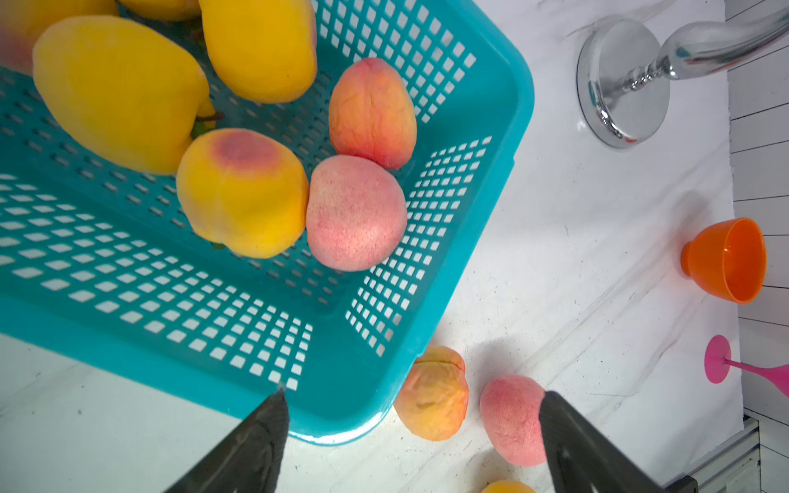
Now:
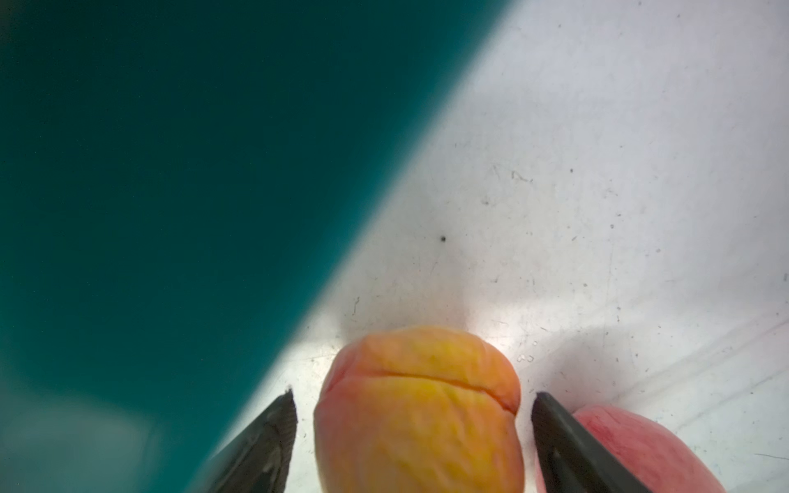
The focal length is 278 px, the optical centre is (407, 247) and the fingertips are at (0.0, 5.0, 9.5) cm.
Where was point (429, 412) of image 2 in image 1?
[434, 370]
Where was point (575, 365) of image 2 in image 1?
[491, 358]
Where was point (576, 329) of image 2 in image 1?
[489, 340]
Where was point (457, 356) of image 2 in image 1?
[440, 353]
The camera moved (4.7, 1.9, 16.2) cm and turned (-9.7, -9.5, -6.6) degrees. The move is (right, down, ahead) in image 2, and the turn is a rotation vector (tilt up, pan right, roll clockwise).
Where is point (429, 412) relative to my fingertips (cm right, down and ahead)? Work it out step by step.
Match in image 1: (434, 370)
Lens distortion: small, but non-square pixels can throw off triangulation
Depth by eye ≈ 7.4 cm
Right of the camera ≈ 0.6 cm
Down from the camera ≈ 4.1 cm
Offset = (right, down, depth) - fingertips = (0.6, 4.1, 7.4) - (0.0, 5.0, 9.5) = (0.6, -0.9, -2.1) cm
If I closed now, would that point be between the fingertips? maybe
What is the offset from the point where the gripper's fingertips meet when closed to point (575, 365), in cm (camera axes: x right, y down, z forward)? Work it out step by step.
Match in image 1: (491, 358)
Lens distortion: small, but non-square pixels can throw off triangulation
Depth by eye ≈ 14.5 cm
Right of the camera ≈ 8.7 cm
Down from the camera ≈ 5.7 cm
Offset = (right, down, depth) - fingertips = (8.7, 5.7, 14.5) - (0.0, 5.0, 9.5) = (8.7, 0.7, 5.0) cm
If I closed now, would that point be between the fingertips? no
